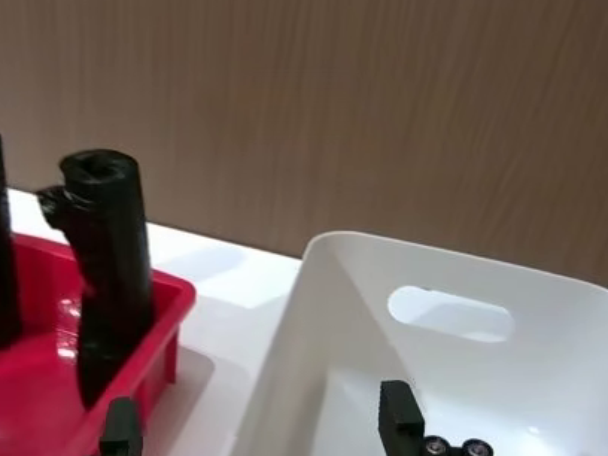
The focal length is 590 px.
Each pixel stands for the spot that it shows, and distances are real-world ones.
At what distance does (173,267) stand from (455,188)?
25.6 cm

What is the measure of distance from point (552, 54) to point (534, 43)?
0.050 ft

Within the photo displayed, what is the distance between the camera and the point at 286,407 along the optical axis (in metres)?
0.361

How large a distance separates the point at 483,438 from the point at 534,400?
4.1cm

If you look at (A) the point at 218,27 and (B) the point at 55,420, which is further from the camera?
(A) the point at 218,27

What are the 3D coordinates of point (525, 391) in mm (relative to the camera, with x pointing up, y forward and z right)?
(-106, 397, 143)

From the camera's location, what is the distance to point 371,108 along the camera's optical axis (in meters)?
0.493

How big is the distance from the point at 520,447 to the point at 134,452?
319 millimetres

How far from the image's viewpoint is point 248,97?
0.509 m

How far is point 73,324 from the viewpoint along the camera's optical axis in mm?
414

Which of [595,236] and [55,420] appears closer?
[55,420]

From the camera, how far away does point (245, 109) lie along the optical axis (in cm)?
51.5

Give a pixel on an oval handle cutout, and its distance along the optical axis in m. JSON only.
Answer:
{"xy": [450, 313], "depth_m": 0.385}

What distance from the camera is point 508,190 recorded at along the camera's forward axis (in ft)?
1.646

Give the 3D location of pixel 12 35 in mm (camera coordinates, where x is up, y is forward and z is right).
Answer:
(183, 526, -275)

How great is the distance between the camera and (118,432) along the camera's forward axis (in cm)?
14.2

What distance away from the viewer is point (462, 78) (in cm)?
46.8
